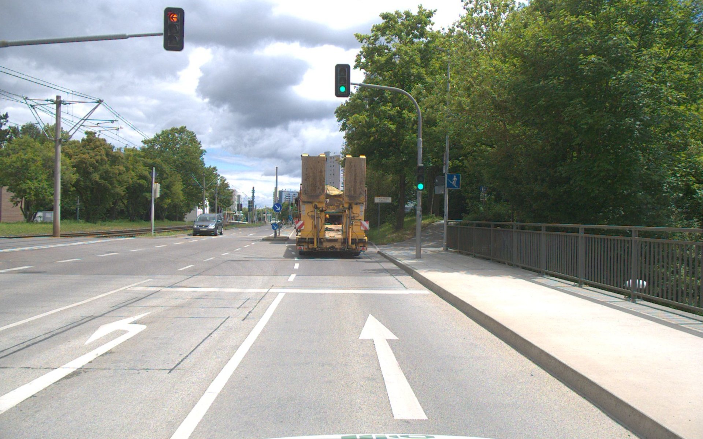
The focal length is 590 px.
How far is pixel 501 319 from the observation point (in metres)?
8.22

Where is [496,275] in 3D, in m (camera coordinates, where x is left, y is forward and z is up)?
(-3.31, 14.10, -1.35)

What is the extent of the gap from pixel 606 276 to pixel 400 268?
727 centimetres

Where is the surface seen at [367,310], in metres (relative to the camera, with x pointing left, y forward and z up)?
(-0.17, 9.83, -1.51)

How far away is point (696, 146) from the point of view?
19.0 metres

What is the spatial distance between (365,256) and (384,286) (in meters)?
8.99

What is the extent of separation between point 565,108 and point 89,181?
48.3 meters

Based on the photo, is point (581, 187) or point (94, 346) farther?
point (581, 187)

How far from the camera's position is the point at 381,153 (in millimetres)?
35354

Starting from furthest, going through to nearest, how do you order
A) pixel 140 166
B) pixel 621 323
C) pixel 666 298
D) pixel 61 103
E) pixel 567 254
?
1. pixel 140 166
2. pixel 61 103
3. pixel 567 254
4. pixel 666 298
5. pixel 621 323

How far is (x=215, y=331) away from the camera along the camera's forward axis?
7.91 metres

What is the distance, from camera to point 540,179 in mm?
18294

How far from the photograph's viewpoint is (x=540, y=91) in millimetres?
16257

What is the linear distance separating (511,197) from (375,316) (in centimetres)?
1232

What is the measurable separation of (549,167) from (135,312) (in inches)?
545

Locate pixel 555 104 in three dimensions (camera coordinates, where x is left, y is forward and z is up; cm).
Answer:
(-536, 1599, 286)

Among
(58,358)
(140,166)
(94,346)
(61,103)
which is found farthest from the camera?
(140,166)

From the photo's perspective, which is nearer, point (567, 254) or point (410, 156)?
point (567, 254)

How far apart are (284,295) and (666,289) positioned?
6.68 m

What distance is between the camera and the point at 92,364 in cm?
610

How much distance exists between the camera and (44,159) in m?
47.1

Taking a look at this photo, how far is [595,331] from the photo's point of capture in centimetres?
725

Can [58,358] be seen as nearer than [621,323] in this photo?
Yes
